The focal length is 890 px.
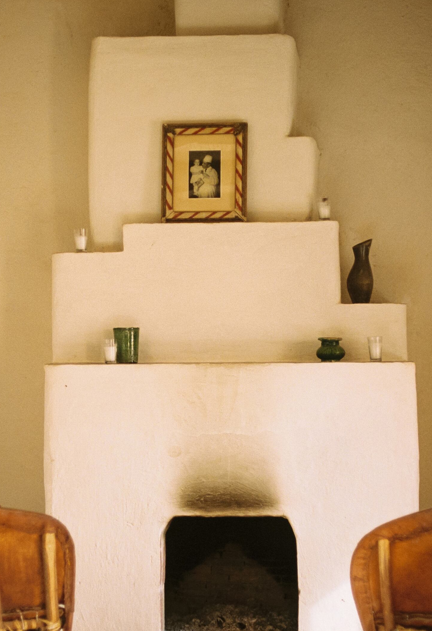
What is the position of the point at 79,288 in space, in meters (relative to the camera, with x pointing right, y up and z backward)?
(-0.64, 0.13, -4.18)

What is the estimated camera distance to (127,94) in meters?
4.32

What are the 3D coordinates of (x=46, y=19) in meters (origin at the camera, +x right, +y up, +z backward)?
(-0.91, 1.59, -4.86)

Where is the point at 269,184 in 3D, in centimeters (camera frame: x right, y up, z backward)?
(25, 62, -427)

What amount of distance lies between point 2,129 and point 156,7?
1049 mm

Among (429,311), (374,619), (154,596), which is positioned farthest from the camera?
(429,311)

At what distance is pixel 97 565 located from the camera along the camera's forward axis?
12.8 ft

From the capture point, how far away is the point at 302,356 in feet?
13.4

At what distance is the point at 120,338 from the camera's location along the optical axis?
4.03 meters

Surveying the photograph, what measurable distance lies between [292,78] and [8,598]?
111 inches

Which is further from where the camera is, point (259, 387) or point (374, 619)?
point (259, 387)

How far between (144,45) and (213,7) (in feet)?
1.33

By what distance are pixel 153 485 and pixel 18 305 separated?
4.38 ft

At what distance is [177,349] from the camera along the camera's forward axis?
412 centimetres

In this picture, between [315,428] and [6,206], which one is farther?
[6,206]

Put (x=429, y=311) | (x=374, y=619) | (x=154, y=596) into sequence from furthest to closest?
(x=429, y=311), (x=154, y=596), (x=374, y=619)

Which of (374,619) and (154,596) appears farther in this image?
(154,596)

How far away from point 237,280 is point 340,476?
100 centimetres

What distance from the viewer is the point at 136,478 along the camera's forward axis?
13.0 feet

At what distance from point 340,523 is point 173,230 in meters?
1.53

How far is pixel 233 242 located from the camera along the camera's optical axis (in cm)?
416

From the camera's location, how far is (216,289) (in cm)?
414

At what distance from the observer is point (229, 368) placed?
397 centimetres
